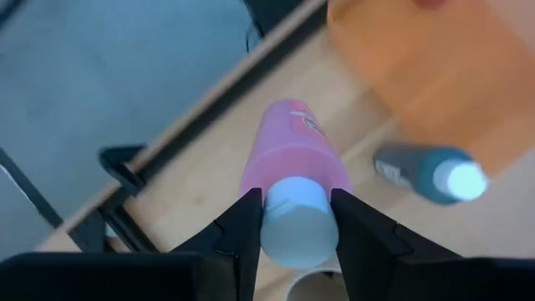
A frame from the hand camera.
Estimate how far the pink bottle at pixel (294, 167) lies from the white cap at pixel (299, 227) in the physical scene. 3.1 centimeters
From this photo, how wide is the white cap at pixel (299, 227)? 2.5 centimeters
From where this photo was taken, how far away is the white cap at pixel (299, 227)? 8.9 centimeters
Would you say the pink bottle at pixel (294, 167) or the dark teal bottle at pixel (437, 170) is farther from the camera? The dark teal bottle
